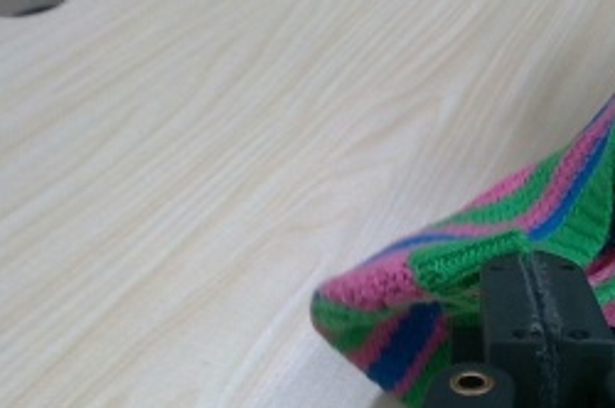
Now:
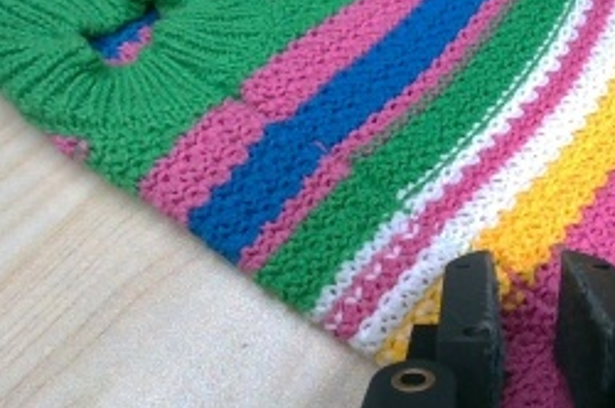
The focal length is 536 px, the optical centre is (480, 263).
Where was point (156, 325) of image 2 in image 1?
[158, 358]
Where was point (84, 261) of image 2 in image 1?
[120, 330]
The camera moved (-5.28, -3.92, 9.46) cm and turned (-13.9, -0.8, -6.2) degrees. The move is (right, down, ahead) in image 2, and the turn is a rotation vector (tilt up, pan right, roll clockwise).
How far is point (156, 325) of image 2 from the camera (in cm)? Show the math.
Same point in image 1: (158, 358)
Lens distortion: small
Corrected for the turn = (158, 358) rotated by (13.9, 0.8, 6.2) degrees = (169, 193)
Shift in y = 193 - 325 = -132 px
Pixels from centre = 193 - 263 = -70 px
Depth = (focal length × move down - pixels from centre × move ahead) / shift = (536 × (-3.92) - (-70) × 9.46) / (-132) = (-2101.12 - (-662.2)) / (-132) = -1438.92 / (-132) = 10.9 cm
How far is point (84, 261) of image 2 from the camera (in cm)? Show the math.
Same point in image 1: (120, 330)
Lens distortion: small
Corrected for the turn = (120, 330) rotated by (13.9, 0.8, 6.2) degrees = (130, 161)
Shift in y = 161 - 261 = -100 px
Pixels from centre = 161 - 263 = -102 px
Depth = (focal length × move down - pixels from centre × move ahead) / shift = (536 × (-3.92) - (-102) × 9.46) / (-100) = (-2101.12 - (-964.92)) / (-100) = -1136.2 / (-100) = 11.4 cm
